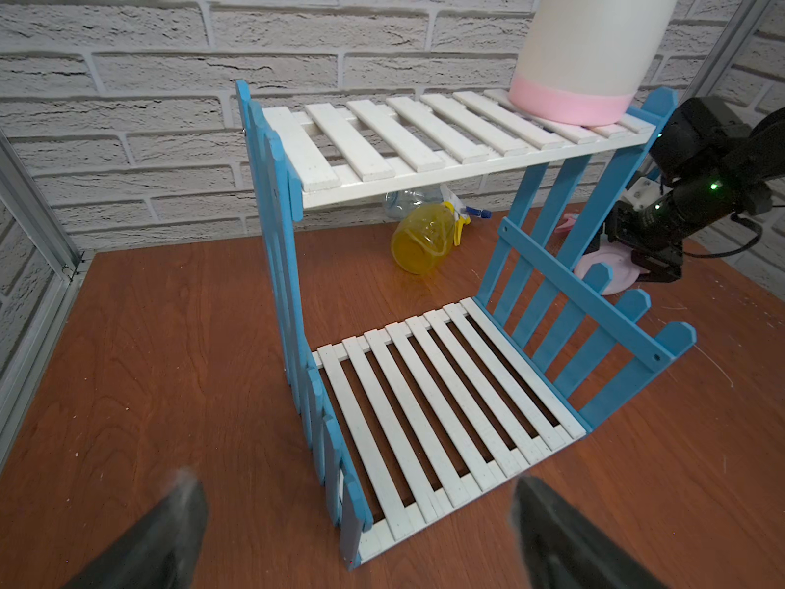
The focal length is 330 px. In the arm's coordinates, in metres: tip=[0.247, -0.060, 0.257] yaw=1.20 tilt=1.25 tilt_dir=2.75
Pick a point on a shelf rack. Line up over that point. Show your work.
Shelf rack: pixel (459, 136)
Going straight down, the gripper lands: below the image
Error right in the image: about 0.059 m
Error up in the image: about 0.184 m
Image right, in the arm's axes = (cos(yaw), sin(yaw)) = (cos(1.20), sin(1.20)) = (0.362, 0.932)
Image up, in the arm's axes = (-sin(yaw), cos(yaw)) = (-0.932, 0.362)
Move = error right * image right + error up * image up = 0.059 * (0.362, 0.932) + 0.184 * (-0.932, 0.362) = (-0.150, 0.122) m
New position = tip + move = (0.247, -0.060) + (-0.150, 0.122) = (0.097, 0.062) m
Length of the move = sqrt((-0.150)^2 + 0.122^2) = 0.193 m
Lined up already (within 0.02 m)? 0.193 >= 0.02, so no
